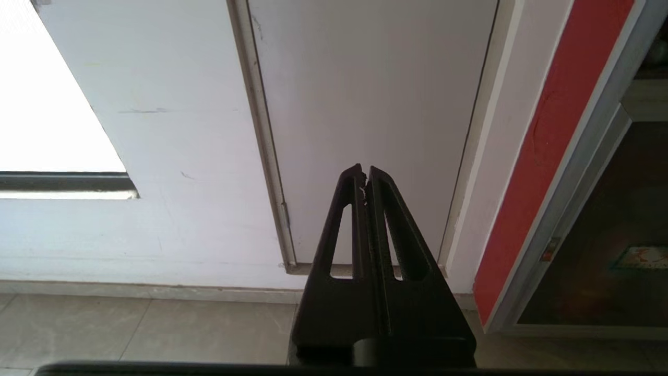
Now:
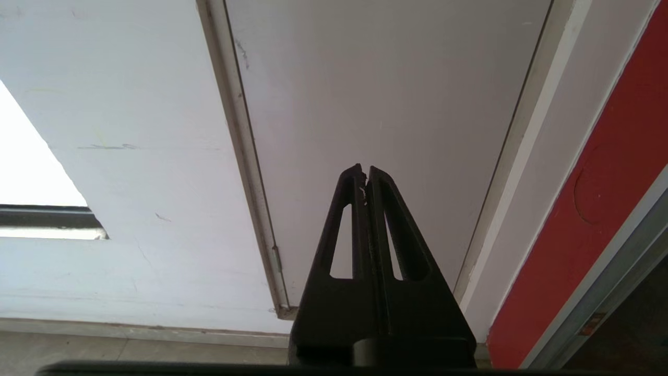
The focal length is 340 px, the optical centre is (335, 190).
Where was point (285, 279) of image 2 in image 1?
[293, 235]
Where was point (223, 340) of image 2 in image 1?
[237, 297]
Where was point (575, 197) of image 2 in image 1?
[534, 142]
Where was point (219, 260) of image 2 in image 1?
[235, 216]
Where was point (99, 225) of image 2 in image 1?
[132, 186]
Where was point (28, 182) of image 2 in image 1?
[70, 150]
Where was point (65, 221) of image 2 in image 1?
[100, 184]
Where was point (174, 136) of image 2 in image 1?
[200, 99]
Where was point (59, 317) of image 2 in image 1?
[90, 279]
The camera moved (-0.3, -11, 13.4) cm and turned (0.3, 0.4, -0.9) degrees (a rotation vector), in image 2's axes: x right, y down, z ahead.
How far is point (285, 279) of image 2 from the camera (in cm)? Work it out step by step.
In image 1: (293, 235)
Lens distortion: small
With the camera's turn undone = (293, 235) rotated by (-0.3, -0.4, 0.9) degrees = (290, 236)
Disparity in y = 236 - 279 = -43 px
Pixels from centre = 236 - 190 = 46 px
Depth = (focal length * move down - pixels from centre * move ahead) / disparity = (340 * (-11) - 46 * 13.4) / (-43) = (-3740 - 616.4) / (-43) = -4356.4 / (-43) = 101.3 cm
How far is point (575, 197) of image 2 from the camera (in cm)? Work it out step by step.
In image 1: (534, 142)
Lens distortion: small
With the camera's turn undone = (534, 142) rotated by (-0.3, -0.4, 0.9) degrees = (531, 147)
Disparity in y = 147 - 197 = -50 px
Pixels from centre = 147 - 190 = -43 px
Depth = (focal length * move down - pixels from centre * move ahead) / disparity = (340 * (-11) - (-43) * 13.4) / (-50) = (-3740 - (-576.2)) / (-50) = -3163.8 / (-50) = 63.3 cm
